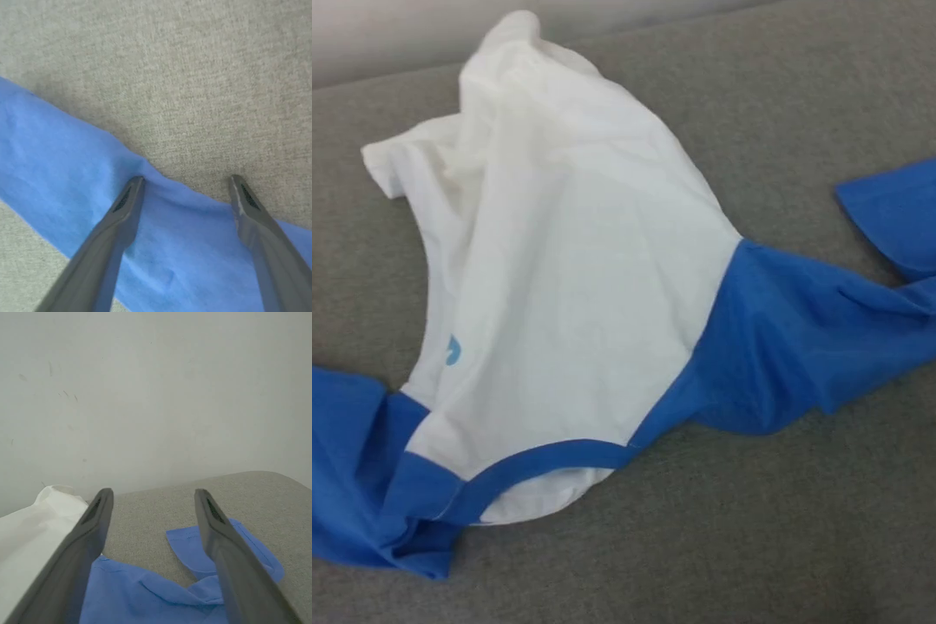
point-to-point distance the blue sleeve at (48, 172)–pixel (177, 137):
0.064 metres
the blue sleeve at (48, 172) depth value:
0.111 metres
depth at pixel (177, 137):
0.102 metres
pixel (65, 11) distance from viewpoint:
0.127 metres
farther object (pixel (298, 145) | pixel (123, 120)):
Pixel (123, 120)
